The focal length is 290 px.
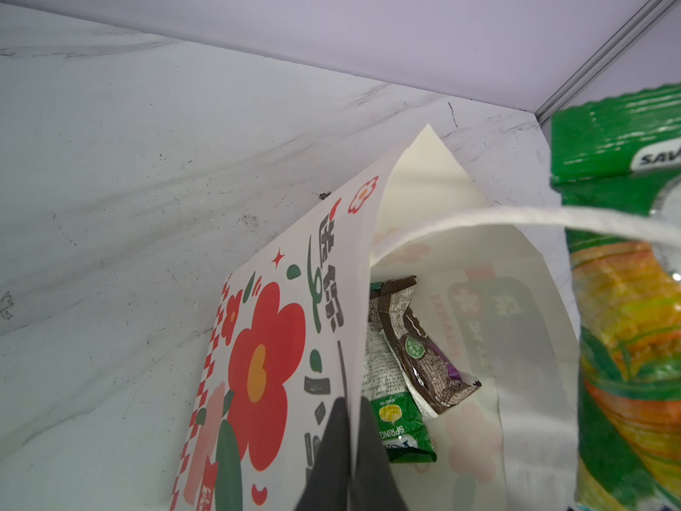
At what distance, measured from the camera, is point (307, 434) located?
105 mm

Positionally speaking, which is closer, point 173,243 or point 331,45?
point 173,243

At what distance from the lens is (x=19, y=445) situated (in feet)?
0.86

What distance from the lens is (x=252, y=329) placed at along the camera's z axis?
187mm

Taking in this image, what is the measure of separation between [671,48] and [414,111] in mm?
492

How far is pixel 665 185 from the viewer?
76 mm

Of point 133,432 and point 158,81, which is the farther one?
point 158,81

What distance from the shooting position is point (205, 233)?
14.63 inches

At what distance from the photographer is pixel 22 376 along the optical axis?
0.28 meters

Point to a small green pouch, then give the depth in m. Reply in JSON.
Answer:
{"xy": [403, 425], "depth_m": 0.217}

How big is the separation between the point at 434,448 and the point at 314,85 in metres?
0.54

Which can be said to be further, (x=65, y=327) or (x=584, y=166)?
(x=65, y=327)

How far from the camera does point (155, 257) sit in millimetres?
346

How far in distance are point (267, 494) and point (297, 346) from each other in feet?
0.18

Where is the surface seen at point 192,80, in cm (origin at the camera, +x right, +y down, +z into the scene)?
(-22.8, -25.3, 45.2)

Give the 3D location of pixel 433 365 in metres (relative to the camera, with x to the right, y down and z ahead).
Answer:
(0.074, 0.081, 0.227)

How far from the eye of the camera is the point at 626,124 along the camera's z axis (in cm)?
8.0

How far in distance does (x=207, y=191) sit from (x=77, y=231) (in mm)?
141

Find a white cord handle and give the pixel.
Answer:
[527,216]
